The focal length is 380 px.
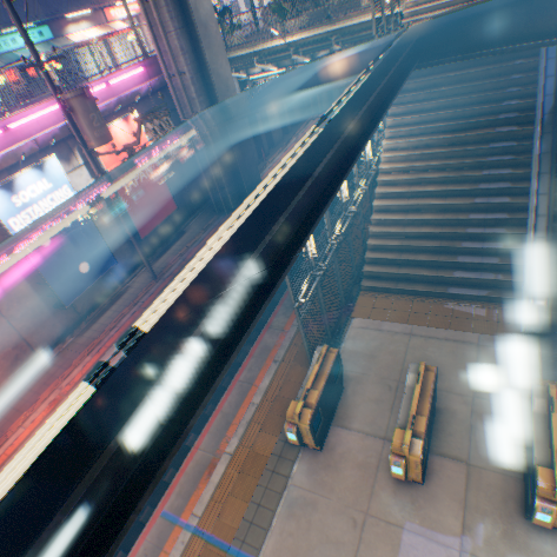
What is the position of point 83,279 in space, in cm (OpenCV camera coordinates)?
(-704, 4, 1295)

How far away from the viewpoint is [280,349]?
10.6 m

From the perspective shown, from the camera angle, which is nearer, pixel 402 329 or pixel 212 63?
pixel 402 329

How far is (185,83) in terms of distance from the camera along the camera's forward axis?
15.2m

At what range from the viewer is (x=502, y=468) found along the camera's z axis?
7144 millimetres

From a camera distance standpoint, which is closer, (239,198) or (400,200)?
(400,200)

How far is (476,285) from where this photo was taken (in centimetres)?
1053

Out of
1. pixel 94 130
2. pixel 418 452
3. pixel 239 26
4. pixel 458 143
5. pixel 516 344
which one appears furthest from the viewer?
pixel 239 26

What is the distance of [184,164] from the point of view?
18183 mm

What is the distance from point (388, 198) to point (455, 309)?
400cm

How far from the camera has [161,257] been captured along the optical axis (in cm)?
1657

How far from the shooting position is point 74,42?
22937mm

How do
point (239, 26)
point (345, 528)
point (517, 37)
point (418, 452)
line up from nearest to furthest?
1. point (517, 37)
2. point (418, 452)
3. point (345, 528)
4. point (239, 26)

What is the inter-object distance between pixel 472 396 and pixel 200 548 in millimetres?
6306

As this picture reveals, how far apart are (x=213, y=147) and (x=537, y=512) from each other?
15.8 meters

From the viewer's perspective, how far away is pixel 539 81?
34.4ft

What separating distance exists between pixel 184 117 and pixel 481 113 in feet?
36.1

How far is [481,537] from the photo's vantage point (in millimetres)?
6393

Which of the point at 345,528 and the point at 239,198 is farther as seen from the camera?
the point at 239,198

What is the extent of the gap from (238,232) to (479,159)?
11.6 m

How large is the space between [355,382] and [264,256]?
814cm

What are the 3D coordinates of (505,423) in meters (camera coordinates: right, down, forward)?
(4.40, 2.84, 7.76)

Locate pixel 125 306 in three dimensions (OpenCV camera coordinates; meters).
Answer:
(-5.97, 1.09, 14.12)
